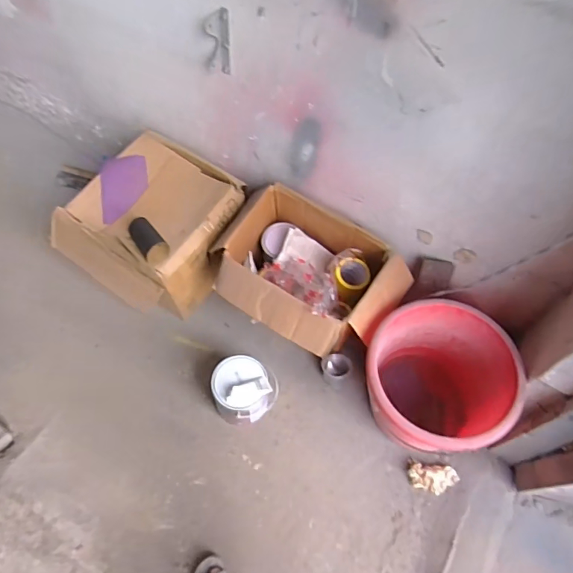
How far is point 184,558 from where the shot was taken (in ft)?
3.824

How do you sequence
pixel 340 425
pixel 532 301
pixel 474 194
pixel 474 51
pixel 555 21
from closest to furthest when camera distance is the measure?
1. pixel 555 21
2. pixel 474 51
3. pixel 474 194
4. pixel 532 301
5. pixel 340 425

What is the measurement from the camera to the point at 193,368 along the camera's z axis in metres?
1.450

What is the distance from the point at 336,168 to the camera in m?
1.219

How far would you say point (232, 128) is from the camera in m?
1.353

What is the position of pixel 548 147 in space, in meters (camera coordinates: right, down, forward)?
(0.526, -0.279, 0.908)

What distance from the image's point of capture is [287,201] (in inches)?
54.73

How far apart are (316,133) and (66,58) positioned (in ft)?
3.230

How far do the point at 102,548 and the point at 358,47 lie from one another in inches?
53.41

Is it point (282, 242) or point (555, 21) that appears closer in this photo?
point (555, 21)

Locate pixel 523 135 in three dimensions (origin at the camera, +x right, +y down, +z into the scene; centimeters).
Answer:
(47.7, -30.4, 91.0)

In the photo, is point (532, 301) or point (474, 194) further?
point (532, 301)

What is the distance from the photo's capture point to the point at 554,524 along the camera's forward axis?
4.469 feet

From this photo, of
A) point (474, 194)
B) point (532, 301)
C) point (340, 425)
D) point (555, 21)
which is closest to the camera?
point (555, 21)

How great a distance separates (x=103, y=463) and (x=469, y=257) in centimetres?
116.2

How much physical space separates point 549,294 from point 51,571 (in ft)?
4.723

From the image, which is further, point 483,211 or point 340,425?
point 340,425

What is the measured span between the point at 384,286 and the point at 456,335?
0.308 m

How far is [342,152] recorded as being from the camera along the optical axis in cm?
117.0

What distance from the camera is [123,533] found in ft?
3.922

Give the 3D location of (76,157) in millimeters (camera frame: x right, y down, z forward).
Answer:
(-892, -547, 1922)

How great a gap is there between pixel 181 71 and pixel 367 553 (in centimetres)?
144.7

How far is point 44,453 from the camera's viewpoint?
128.6cm
